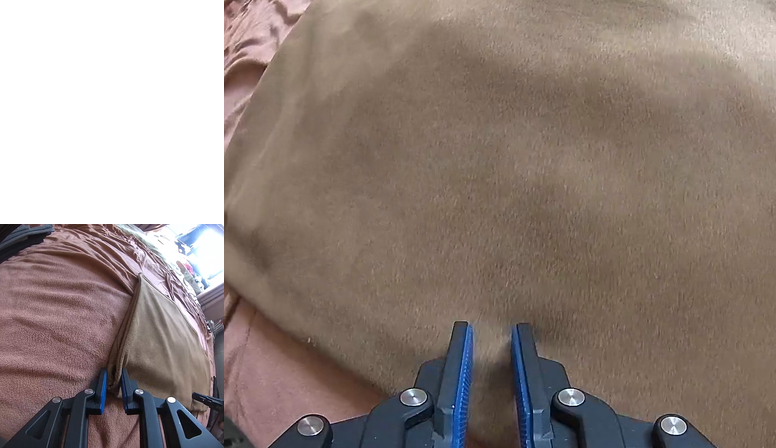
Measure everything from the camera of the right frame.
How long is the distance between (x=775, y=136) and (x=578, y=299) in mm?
97

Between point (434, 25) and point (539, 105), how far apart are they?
0.073m

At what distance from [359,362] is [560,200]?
0.101 meters

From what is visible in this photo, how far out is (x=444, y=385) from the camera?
0.082 metres

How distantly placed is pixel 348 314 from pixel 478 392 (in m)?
0.063

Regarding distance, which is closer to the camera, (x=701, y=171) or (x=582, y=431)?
(x=582, y=431)

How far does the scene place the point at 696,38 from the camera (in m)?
0.115

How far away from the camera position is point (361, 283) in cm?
13.4

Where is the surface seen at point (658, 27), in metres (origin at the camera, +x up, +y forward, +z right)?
(0.084, 0.121, 0.066)

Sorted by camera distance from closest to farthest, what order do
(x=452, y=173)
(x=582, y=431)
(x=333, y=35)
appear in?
(x=582, y=431) → (x=452, y=173) → (x=333, y=35)

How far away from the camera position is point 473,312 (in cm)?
11.7

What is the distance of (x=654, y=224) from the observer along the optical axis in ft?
0.346

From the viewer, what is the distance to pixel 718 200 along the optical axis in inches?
3.99

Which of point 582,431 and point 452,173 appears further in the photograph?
point 452,173

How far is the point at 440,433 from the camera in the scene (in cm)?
6.8

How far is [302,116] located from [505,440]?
0.189 m

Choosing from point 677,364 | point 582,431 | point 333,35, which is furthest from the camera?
point 333,35

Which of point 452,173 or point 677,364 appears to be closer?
point 677,364

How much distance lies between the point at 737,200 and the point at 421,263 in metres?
0.115

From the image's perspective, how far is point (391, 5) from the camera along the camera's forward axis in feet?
0.562

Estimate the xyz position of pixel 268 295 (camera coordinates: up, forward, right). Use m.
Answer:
(-0.035, 0.154, -0.121)

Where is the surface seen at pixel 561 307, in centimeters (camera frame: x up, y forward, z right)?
(-2.6, 10.9, 2.0)

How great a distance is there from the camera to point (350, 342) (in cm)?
13.0
